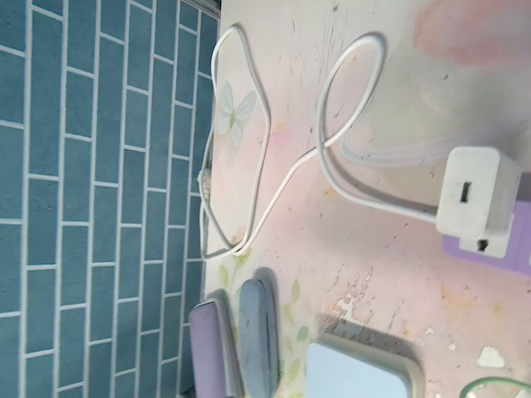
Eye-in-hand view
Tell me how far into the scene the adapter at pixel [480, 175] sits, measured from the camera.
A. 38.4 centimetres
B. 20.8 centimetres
B
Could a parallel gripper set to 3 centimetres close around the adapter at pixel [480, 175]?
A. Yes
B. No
B
